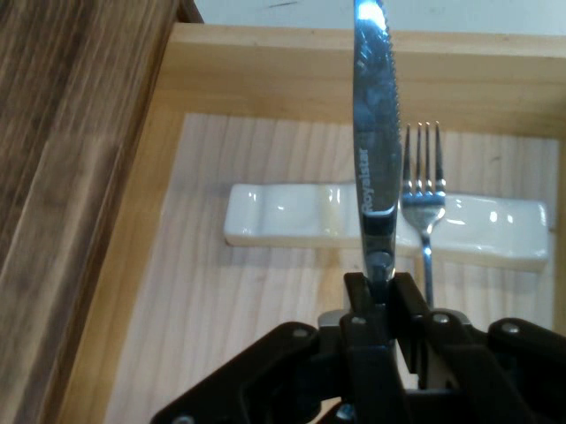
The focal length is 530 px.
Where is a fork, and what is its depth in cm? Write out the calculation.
Position in the image: (423, 208)
Edges: (403, 214), (444, 214)
Span in pixels = 444 − 403 = 41 px
True span ≈ 2.6 cm
Distance = focal length × true span ÷ span in pixels = 530 × 2.6 ÷ 41 = 33.6 cm
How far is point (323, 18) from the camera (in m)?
0.47
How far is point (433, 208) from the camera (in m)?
0.36
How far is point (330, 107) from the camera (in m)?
0.40
